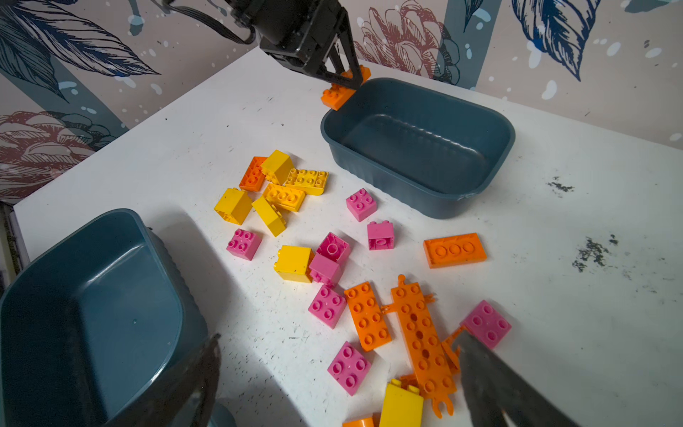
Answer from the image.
**Question:** If the pink brick located at (245, 242) were slid straight toward the pink square lego located at (485, 322), would it move right or left across the image?
A: left
B: right
**Answer:** B

**Question:** Sweeping your eyes across this photo in one direction, from which side, right or left, should you start so that the pink brick located at (245, 242) is seen before the orange brick located at (459, 249)?
A: left
B: right
**Answer:** A

**Question:** Which side of the frame should the arm head for if it wants to touch the orange brick located at (459, 249): left or right?
A: left
B: right
**Answer:** B

